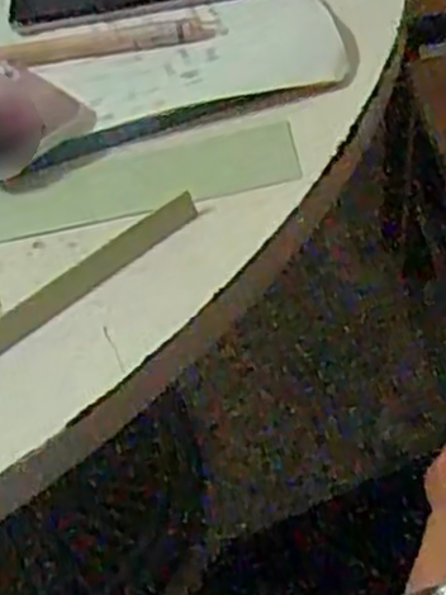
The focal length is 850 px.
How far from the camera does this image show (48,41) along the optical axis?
18.42 inches

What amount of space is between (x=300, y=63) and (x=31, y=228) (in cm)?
16.3

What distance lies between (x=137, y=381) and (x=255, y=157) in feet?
0.424

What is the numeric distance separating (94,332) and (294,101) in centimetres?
16.3

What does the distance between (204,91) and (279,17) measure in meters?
0.074

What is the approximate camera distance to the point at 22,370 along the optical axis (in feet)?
1.110

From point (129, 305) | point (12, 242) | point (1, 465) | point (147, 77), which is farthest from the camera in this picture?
point (147, 77)

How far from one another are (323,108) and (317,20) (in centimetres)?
6.2

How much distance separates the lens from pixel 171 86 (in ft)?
1.414

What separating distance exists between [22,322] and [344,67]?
0.687 ft

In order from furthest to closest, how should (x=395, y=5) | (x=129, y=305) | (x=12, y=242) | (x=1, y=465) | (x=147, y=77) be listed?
(x=395, y=5), (x=147, y=77), (x=12, y=242), (x=129, y=305), (x=1, y=465)

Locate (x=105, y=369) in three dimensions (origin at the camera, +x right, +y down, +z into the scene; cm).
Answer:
(-4.6, 2.8, 33.5)

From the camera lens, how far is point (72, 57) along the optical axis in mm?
456

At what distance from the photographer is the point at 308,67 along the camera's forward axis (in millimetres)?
435

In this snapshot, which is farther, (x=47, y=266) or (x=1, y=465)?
(x=47, y=266)

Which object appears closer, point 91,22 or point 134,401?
point 134,401

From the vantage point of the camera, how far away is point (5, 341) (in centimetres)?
34.7

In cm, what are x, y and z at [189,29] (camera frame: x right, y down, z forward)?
(-1.8, -14.6, 45.7)

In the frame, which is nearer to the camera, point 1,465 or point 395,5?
point 1,465

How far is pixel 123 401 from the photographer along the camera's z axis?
13.19 inches

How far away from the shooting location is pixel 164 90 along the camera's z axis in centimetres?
42.9

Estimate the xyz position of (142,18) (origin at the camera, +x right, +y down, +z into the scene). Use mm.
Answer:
(-45, -155, 467)

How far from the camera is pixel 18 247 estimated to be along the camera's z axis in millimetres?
387
